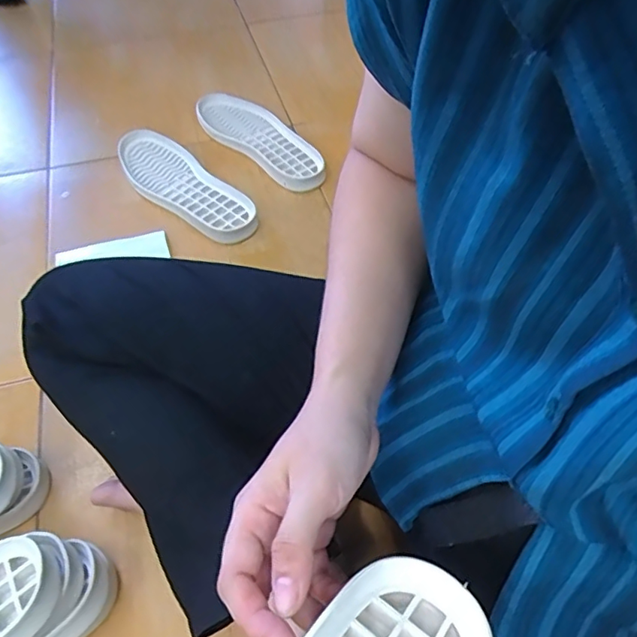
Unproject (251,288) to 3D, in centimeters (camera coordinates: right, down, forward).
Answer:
(-6.2, -2.7, 48.9)

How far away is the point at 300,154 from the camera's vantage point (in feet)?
2.718

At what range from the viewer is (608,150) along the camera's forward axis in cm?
15.4

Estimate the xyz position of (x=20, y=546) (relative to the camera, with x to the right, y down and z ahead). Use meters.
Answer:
(-0.234, 0.179, 0.418)

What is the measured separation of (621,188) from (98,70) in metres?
1.106

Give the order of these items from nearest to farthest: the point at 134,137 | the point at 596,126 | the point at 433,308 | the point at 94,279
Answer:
1. the point at 596,126
2. the point at 433,308
3. the point at 94,279
4. the point at 134,137

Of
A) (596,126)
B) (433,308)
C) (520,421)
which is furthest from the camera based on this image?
(433,308)

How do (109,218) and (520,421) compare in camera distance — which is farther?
(109,218)

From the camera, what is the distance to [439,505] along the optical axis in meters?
0.362

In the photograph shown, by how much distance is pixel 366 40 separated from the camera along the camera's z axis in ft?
0.939

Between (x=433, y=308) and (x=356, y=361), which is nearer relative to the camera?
(x=356, y=361)

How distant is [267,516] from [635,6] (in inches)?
10.13

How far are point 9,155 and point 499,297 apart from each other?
85.4 centimetres

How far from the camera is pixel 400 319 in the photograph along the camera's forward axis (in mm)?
370

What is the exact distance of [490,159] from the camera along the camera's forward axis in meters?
0.234

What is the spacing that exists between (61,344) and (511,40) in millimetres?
361

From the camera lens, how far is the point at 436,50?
0.224m

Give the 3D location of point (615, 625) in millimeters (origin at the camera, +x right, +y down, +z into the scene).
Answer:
(173, 179, 310)

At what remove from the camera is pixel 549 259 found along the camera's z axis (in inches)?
9.10

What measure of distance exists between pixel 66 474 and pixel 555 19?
0.560 metres

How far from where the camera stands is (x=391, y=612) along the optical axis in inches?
10.53

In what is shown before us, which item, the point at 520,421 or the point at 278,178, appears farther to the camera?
the point at 278,178

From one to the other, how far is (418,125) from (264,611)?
0.239 m
